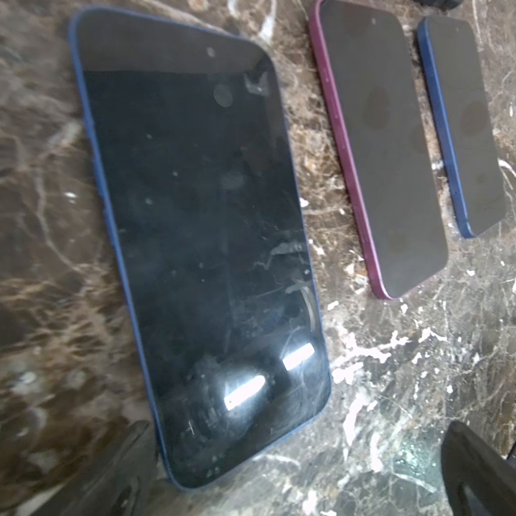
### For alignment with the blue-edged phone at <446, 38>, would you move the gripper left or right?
right

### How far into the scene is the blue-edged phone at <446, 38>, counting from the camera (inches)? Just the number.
8.4

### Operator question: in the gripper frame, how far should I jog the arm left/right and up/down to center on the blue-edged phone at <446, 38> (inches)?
4.3 right, 5.1 up

